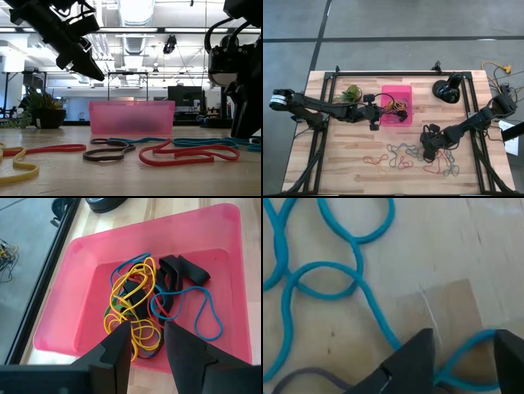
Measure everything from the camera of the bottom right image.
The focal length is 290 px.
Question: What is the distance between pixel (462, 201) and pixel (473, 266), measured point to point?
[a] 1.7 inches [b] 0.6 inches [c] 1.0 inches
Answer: c

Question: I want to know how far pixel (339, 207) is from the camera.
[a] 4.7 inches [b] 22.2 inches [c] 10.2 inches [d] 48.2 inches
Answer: a

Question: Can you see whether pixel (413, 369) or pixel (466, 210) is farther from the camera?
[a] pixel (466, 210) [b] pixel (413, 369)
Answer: a

